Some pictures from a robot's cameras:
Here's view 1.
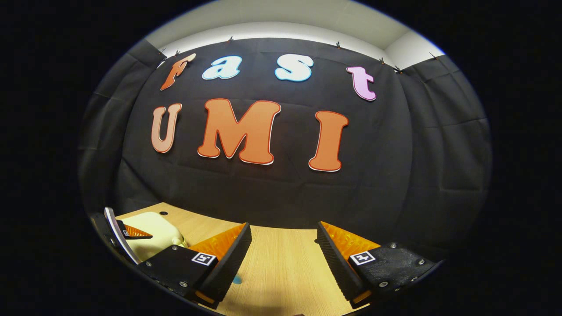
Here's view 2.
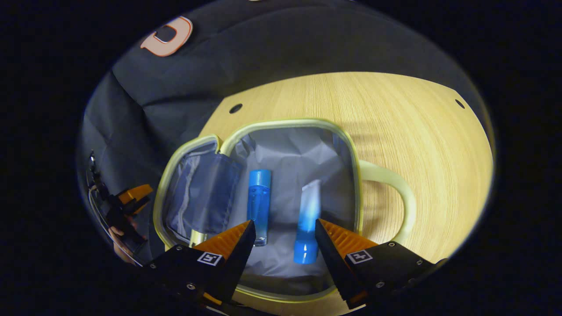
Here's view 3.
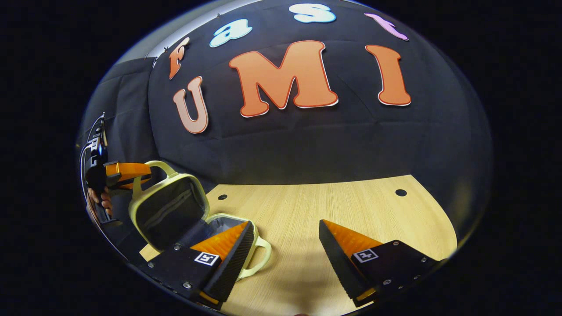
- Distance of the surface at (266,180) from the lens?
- 25.9 inches
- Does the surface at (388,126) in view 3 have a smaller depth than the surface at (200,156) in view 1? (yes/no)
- yes
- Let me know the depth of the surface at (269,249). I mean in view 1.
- 18.4 inches
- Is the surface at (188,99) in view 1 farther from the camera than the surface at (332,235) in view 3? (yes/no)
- yes
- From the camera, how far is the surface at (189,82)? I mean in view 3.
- 18.0 inches
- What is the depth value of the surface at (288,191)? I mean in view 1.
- 24.0 inches
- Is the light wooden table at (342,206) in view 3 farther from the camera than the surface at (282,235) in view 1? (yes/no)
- no
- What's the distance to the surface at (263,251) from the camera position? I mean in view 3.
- 12.8 inches
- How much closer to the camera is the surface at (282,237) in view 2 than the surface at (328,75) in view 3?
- 6.3 inches
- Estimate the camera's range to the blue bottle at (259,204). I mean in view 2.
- 8.4 inches
